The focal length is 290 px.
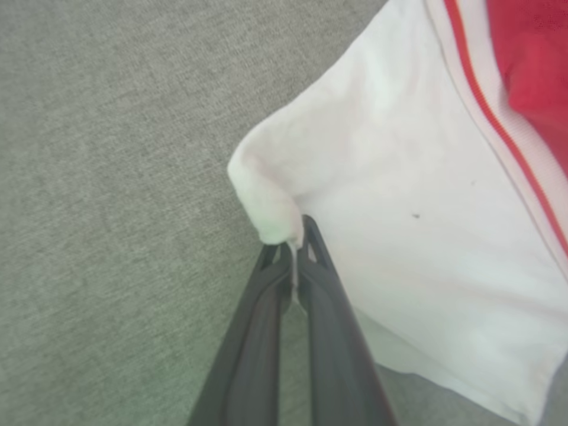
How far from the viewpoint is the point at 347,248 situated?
10.4 cm

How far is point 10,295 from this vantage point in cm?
10.6

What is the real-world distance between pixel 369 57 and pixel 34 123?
13.6 centimetres

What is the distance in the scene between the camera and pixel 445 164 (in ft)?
0.355

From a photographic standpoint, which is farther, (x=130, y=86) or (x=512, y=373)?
(x=130, y=86)

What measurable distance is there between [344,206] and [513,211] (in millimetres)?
66

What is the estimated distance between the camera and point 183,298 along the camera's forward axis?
0.104 m

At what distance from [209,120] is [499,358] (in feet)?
0.456

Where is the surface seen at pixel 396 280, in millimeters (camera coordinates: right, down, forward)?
(40, 24, 102)

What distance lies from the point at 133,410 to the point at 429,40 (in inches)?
7.01

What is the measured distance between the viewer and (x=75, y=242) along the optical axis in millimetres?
108

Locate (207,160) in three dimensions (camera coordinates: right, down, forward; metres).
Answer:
(-0.029, -0.020, 0.112)

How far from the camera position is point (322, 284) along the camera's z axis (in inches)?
2.97

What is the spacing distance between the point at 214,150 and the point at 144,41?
5.9 centimetres

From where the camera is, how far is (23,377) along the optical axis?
102 millimetres

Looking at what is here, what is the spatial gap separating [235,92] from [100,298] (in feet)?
0.298

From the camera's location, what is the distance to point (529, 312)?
0.320ft

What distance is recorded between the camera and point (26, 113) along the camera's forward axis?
11.8 centimetres

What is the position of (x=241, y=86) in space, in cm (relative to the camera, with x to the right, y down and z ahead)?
(-1.7, -5.1, 11.7)
